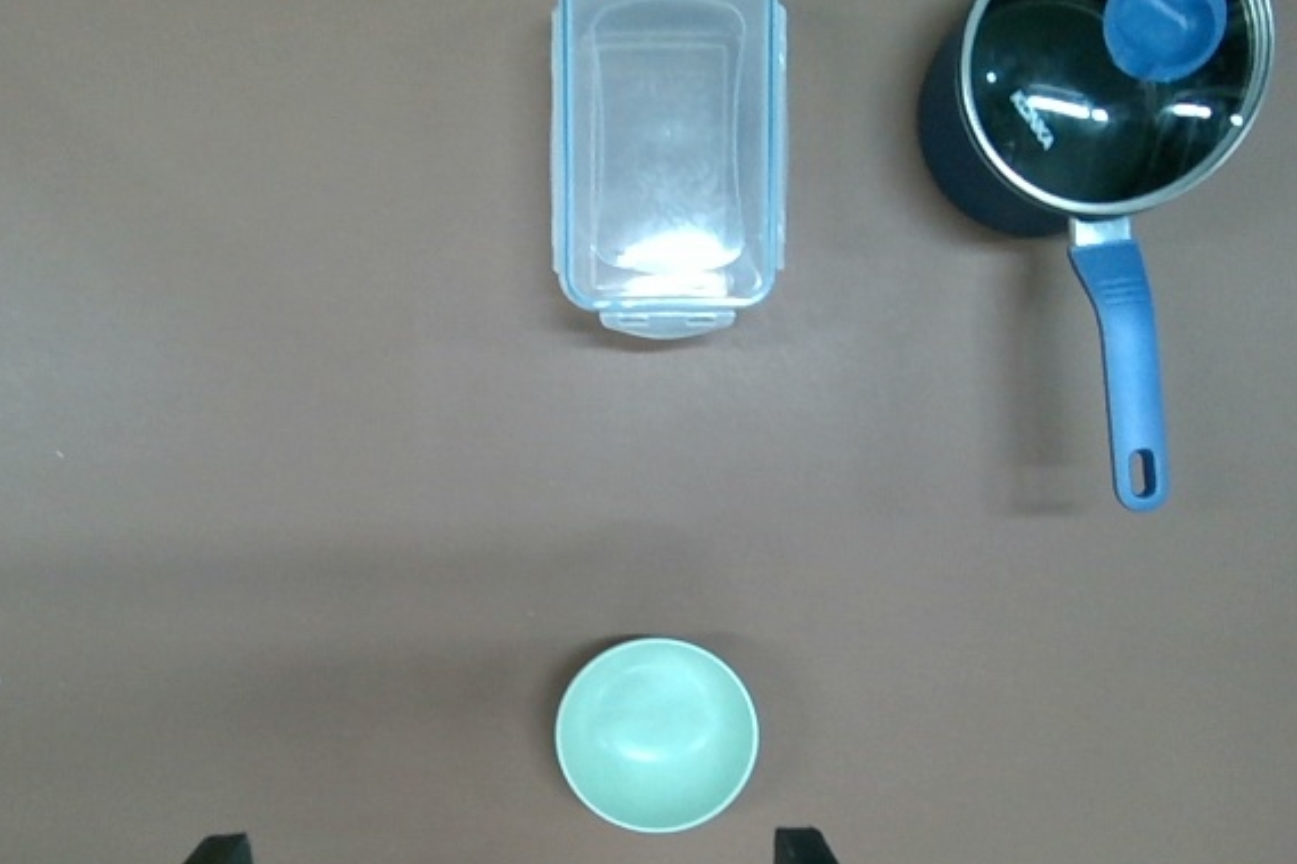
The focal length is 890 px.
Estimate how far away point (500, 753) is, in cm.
65.1
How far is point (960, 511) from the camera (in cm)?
61.8
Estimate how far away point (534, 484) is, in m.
0.63
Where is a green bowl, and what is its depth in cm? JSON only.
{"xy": [655, 716], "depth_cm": 63.7}
